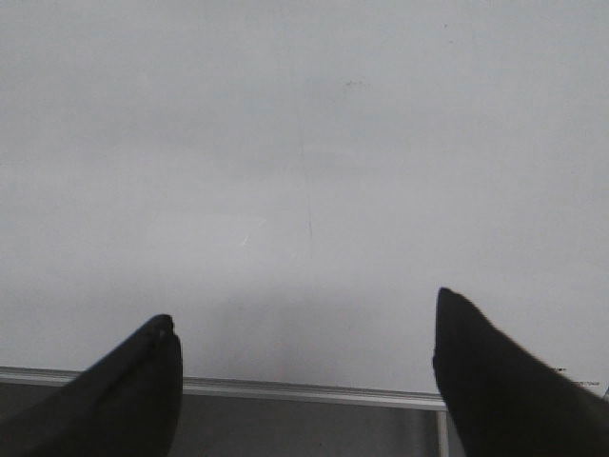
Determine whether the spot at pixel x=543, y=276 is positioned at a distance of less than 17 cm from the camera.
No.
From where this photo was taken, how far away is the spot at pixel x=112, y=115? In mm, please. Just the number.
274
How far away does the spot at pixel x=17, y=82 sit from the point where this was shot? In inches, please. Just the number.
10.5
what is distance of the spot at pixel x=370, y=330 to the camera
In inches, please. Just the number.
13.7
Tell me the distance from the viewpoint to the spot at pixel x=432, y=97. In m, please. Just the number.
0.259
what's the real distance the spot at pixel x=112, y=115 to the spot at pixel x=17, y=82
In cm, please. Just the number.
5.4
